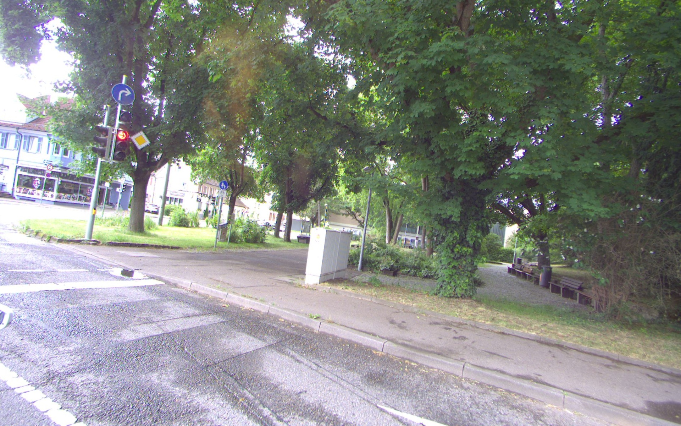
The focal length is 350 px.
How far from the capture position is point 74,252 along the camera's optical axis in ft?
29.2

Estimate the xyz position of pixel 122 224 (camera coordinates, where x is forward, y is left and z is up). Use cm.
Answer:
(1940, 1217, -10)

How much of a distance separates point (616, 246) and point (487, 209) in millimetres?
2777

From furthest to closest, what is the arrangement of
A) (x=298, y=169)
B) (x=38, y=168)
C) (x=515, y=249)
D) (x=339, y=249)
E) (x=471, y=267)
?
1. (x=515, y=249)
2. (x=38, y=168)
3. (x=298, y=169)
4. (x=339, y=249)
5. (x=471, y=267)

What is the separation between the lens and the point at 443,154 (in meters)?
7.34

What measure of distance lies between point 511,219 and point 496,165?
25.9 m

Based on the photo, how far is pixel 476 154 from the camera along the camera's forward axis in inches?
244

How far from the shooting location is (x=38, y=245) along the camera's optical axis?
932 cm

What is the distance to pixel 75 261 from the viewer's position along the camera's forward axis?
25.5 ft

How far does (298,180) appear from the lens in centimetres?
2719

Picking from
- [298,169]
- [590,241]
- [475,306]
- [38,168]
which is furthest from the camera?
[38,168]

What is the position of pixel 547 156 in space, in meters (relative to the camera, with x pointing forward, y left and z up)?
(5.98, -3.51, 1.09)

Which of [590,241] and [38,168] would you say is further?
[38,168]

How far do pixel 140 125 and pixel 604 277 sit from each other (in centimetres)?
1571

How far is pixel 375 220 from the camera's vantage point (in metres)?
46.2

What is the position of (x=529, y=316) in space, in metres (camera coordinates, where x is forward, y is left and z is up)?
(8.12, -4.36, -2.08)

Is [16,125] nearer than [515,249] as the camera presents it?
Yes

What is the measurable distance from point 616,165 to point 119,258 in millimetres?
11088

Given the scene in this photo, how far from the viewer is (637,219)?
23.4ft

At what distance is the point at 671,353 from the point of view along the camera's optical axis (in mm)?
5992

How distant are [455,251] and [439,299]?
1183 mm

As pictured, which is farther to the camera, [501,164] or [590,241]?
[501,164]

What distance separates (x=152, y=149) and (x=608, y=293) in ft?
52.6
